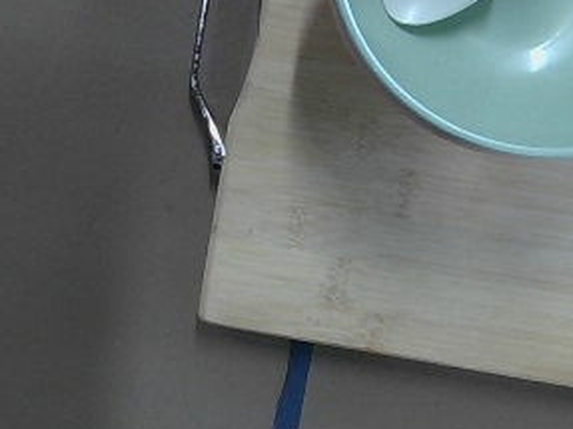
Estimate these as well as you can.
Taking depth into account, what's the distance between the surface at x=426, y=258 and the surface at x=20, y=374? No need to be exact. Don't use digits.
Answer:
seven inches
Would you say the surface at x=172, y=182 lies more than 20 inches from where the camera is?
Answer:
no
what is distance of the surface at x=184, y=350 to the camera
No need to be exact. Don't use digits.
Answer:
fifteen inches
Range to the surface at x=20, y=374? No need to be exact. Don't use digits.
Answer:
fifteen inches
